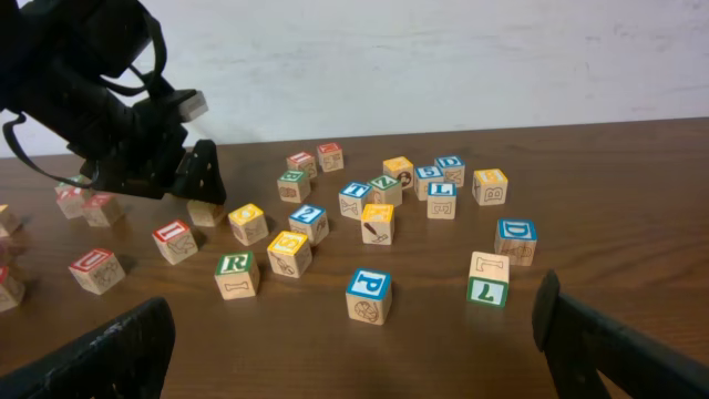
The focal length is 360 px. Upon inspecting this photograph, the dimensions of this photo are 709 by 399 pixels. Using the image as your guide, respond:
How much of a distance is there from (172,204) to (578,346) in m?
0.497

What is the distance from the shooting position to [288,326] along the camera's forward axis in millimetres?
297

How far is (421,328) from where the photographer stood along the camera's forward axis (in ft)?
0.930

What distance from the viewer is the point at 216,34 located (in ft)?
1.806

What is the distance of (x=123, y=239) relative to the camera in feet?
1.391

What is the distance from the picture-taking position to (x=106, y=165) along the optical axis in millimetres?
327

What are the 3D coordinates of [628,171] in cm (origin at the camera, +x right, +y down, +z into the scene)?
(35.2, -3.4, 45.1)

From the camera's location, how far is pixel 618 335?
69 mm

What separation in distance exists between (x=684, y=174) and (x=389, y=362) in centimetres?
44.0

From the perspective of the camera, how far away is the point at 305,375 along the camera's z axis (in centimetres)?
25.9

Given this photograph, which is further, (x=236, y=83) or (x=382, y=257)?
(x=236, y=83)

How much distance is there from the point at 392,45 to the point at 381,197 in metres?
0.267

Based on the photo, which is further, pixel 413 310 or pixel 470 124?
pixel 470 124

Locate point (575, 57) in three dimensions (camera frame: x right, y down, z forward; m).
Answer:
(0.334, -0.210, 0.530)

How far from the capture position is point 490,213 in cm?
40.3

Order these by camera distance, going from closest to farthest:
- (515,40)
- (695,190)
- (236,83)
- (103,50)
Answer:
1. (103,50)
2. (695,190)
3. (515,40)
4. (236,83)

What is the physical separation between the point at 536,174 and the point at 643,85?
0.864ft
